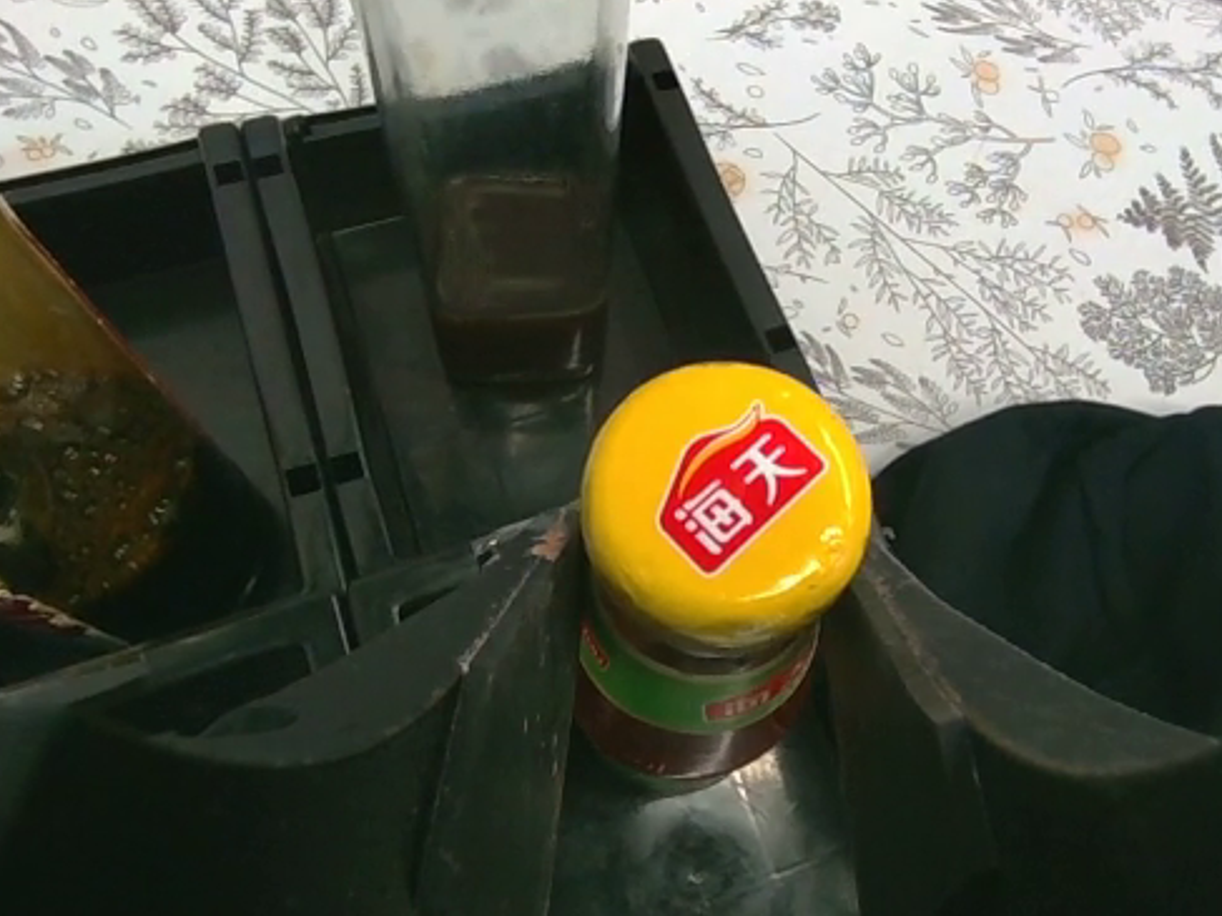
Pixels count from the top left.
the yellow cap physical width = 3 centimeters
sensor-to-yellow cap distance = 11 centimeters
